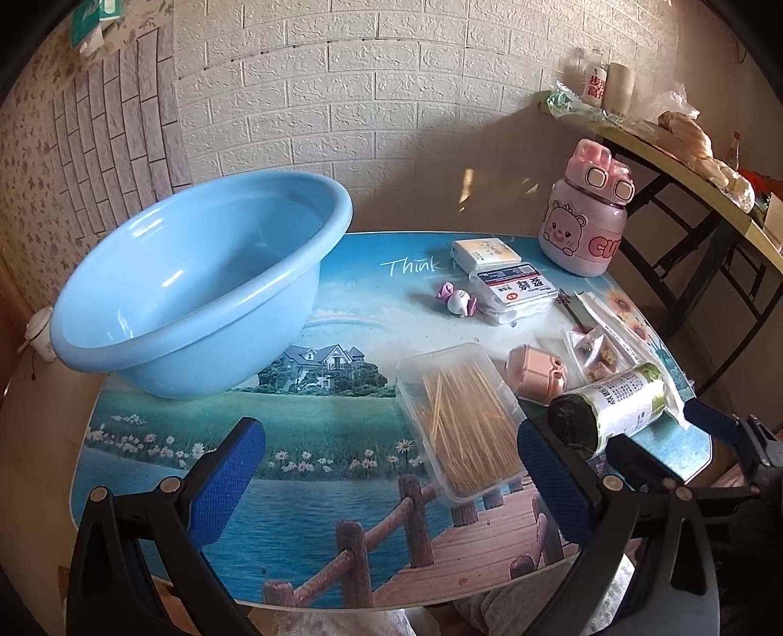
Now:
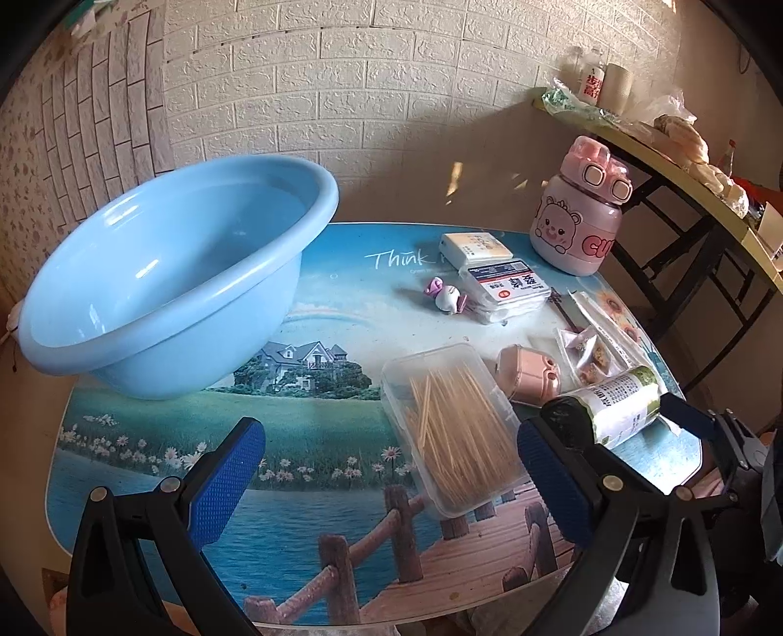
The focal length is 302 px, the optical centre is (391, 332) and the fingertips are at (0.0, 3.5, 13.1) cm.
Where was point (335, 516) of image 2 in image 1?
[352, 504]
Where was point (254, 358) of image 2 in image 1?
[277, 361]
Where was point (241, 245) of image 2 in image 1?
[262, 256]
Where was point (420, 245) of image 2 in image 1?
[432, 252]
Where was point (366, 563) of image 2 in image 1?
[380, 548]
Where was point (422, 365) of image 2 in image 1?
[433, 363]
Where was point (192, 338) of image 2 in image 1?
[217, 342]
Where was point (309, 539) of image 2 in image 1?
[327, 526]
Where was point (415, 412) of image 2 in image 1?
[428, 408]
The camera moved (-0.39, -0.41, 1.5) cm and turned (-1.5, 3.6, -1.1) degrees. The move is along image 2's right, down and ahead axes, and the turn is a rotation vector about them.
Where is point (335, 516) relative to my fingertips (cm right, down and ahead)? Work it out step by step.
In image 1: (352, 504)
Lens distortion: too large to triangulate
Depth ≈ 13.4 cm
Right of the camera ≈ -2.9 cm
Down from the camera ≈ 9.6 cm
Offset = (right, down, depth) - fingertips = (-2.9, 9.6, 13.4) - (0.0, 3.5, 13.1) = (-2.9, 6.1, 0.3) cm
Between the fingers? no
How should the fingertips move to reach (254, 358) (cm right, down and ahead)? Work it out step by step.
In image 1: (277, 361)
Lens distortion: small
Without the rotation = (277, 361) rotated by (1.5, -3.6, 1.1) degrees = (255, 351)
Shift in y = 351 - 358 = -7 px, too small to triangulate
Depth ≈ 19.8 cm
Right of the camera ≈ -9.7 cm
Down from the camera ≈ 1.9 cm
Offset = (right, down, depth) - fingertips = (-9.7, 1.9, 19.8) - (0.0, 3.5, 13.1) = (-9.7, -1.6, 6.7) cm
Between the fingers? no
